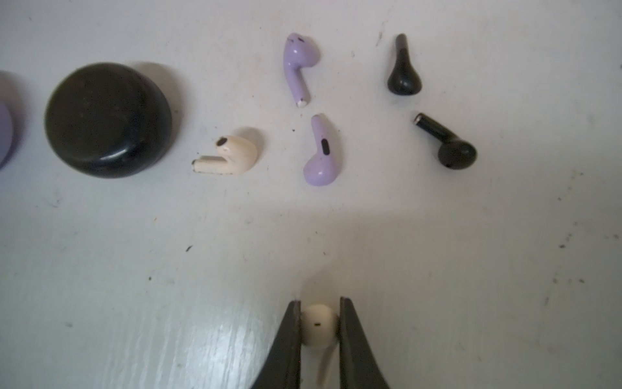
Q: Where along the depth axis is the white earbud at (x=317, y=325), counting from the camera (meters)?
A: 0.086
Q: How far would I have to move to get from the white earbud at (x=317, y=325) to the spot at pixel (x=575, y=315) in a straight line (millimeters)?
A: 121
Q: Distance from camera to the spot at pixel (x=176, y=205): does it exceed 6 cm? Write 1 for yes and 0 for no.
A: 1
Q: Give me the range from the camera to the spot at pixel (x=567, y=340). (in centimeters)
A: 10.0
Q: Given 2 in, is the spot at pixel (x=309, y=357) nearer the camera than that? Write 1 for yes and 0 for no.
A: 0
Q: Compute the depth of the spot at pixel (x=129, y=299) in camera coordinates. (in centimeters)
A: 10.0
